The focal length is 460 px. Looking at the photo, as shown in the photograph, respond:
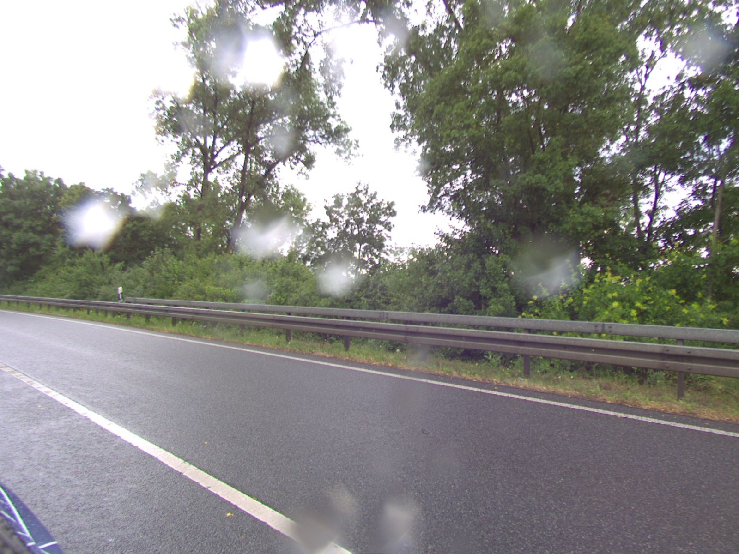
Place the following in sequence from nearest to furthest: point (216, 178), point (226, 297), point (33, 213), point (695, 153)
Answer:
1. point (695, 153)
2. point (226, 297)
3. point (216, 178)
4. point (33, 213)

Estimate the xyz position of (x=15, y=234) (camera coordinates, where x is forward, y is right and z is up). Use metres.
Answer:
(35.39, -26.89, 3.11)

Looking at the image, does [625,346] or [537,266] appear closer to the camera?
[625,346]

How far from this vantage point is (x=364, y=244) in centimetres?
4245

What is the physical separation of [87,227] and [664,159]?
34325 mm

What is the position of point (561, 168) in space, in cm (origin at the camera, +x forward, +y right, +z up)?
(880, 370, 202)

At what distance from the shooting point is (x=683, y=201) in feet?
37.4

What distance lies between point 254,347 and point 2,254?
128 ft

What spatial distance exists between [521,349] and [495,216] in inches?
171

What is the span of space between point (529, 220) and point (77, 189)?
132 feet

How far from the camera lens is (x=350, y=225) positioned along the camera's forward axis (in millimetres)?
47095

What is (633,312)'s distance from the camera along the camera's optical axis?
747 cm

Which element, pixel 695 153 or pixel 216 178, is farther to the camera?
pixel 216 178

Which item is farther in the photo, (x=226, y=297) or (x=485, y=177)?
(x=226, y=297)

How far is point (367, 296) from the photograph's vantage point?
12.9 m

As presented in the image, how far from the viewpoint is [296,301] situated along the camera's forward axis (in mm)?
12866

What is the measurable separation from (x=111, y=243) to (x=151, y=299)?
13.8m

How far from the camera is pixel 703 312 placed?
7.00 m

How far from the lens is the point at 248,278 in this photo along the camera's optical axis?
16.3 metres

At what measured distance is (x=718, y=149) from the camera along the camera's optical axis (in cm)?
875

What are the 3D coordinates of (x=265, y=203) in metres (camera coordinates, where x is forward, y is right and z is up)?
(35.29, -7.88, 5.48)

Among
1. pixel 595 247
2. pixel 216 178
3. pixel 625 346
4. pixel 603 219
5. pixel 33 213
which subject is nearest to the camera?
pixel 625 346

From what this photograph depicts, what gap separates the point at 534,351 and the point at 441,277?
5220 millimetres
